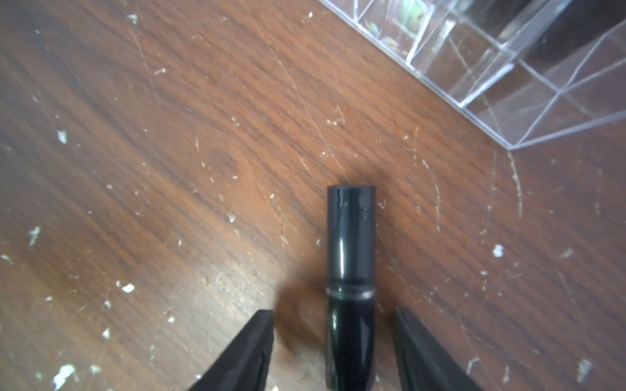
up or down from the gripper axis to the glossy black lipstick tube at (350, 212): up
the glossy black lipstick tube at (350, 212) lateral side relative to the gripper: right
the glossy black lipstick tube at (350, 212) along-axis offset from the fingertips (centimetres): 1.3
